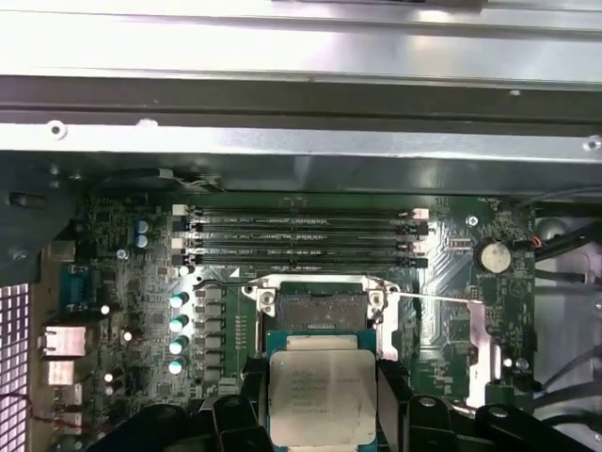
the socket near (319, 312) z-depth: 9.5 inches.
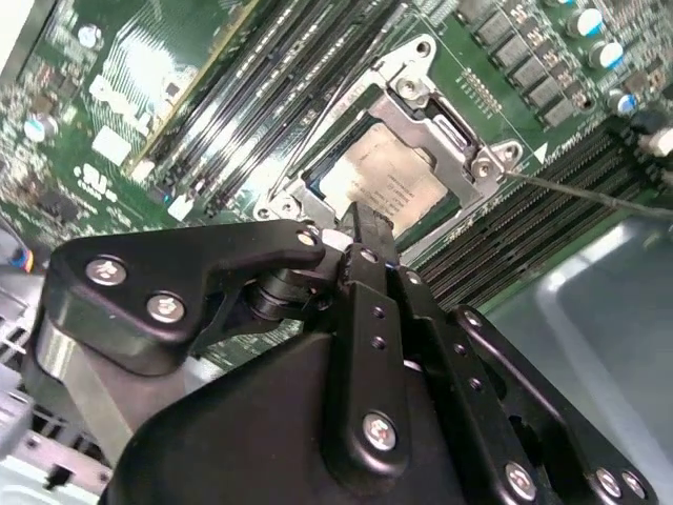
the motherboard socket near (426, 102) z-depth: 6.4 inches.
